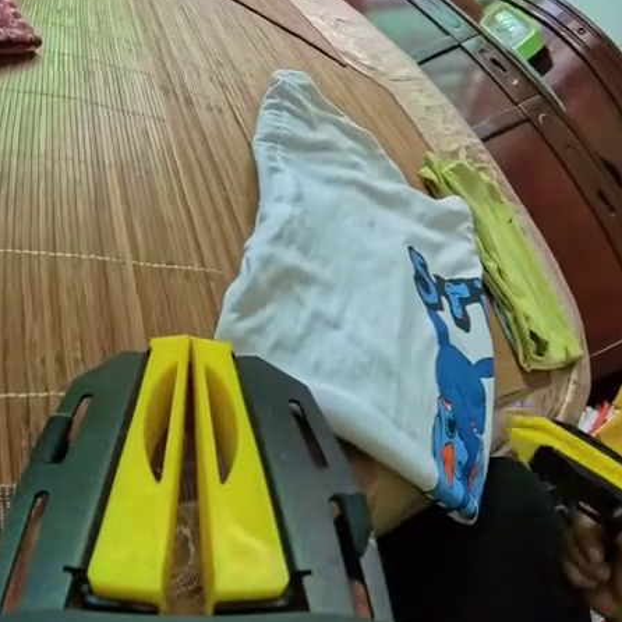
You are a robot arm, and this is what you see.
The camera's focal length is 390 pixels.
Of the surface at x=292, y=233 and the surface at x=6, y=186, the shallower in depth is the surface at x=6, y=186.
The picture puts the surface at x=14, y=451 at a depth of 5 in.
In camera coordinates, the surface at x=166, y=41 has a depth of 17 in.
In the real scene, the surface at x=292, y=233 and the surface at x=14, y=451 are separated by 9 in, point to point.
The distance separating the surface at x=315, y=327 and the surface at x=6, y=186 is roughly 9 in.
The camera is separated from the surface at x=290, y=228 by 12 in.
The depth of the surface at x=315, y=327 is 11 in.
